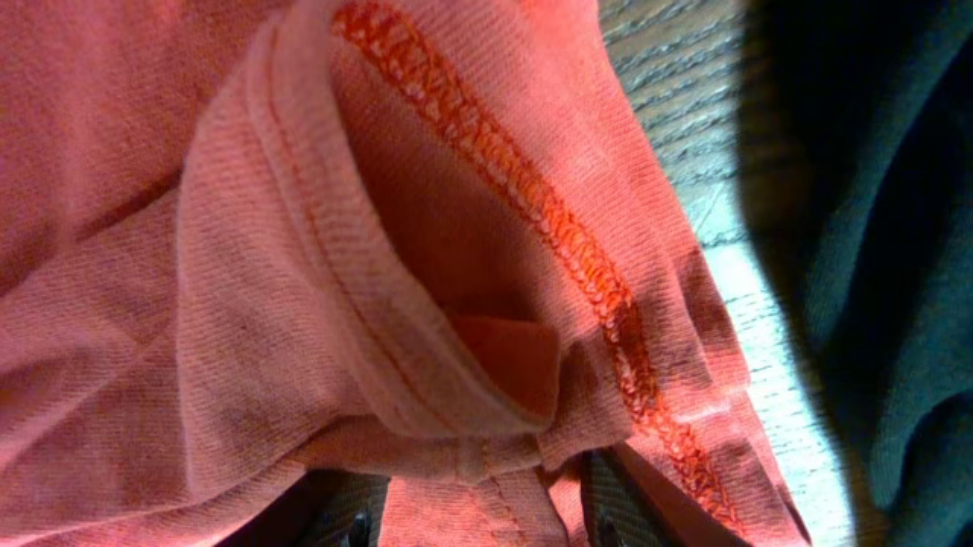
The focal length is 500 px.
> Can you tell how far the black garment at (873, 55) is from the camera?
5.4 cm
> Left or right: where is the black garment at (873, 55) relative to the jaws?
Right
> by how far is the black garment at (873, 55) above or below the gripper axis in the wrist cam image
Up 7.0 cm
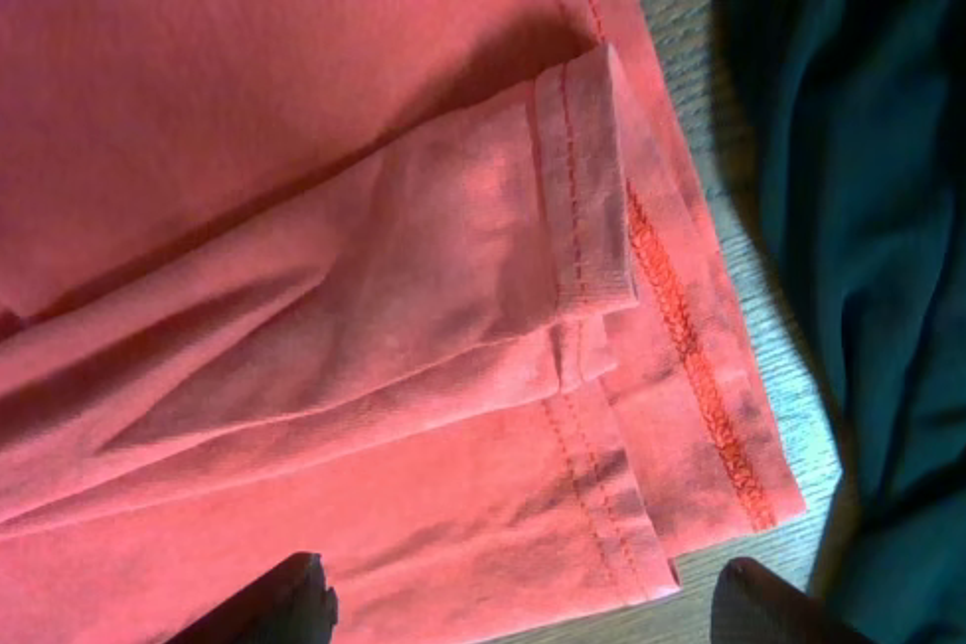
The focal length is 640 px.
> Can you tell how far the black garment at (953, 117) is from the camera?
12.0 cm
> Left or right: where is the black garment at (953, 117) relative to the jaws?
Right
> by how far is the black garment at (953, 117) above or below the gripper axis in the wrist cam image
Up 6.2 cm
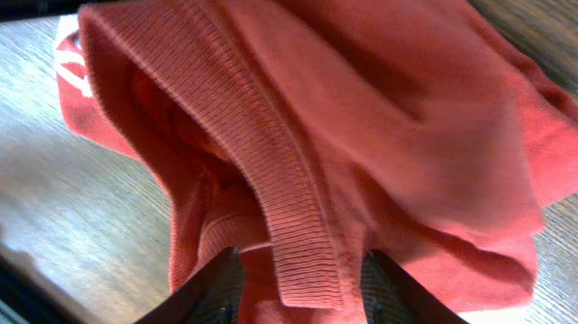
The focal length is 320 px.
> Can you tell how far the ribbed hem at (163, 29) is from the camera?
7.8 cm
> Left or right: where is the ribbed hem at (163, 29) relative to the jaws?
Left
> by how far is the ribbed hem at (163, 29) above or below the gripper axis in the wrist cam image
Up 6.6 cm
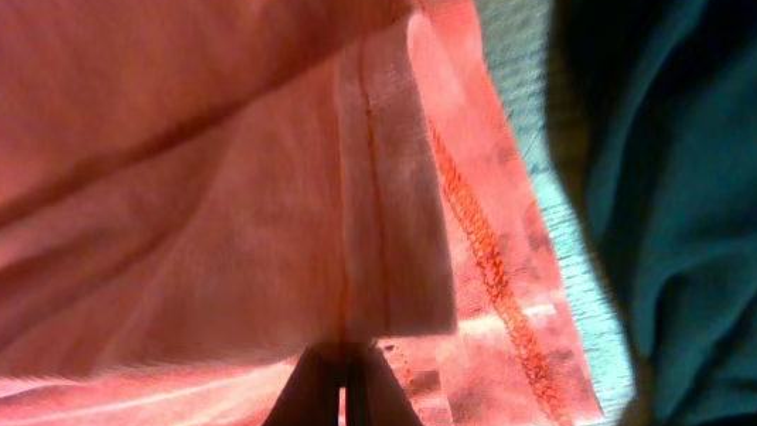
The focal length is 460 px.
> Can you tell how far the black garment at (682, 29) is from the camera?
7.9 cm
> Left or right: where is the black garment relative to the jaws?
Right
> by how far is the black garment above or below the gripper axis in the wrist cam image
Up 6.3 cm
